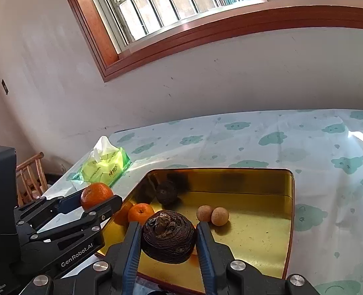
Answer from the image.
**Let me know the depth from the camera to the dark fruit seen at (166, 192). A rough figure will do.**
33 cm

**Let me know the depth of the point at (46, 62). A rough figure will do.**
108 cm

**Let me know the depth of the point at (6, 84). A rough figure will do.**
168 cm

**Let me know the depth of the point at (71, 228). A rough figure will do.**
15 cm

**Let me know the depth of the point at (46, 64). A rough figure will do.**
109 cm

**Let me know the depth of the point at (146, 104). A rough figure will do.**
89 cm

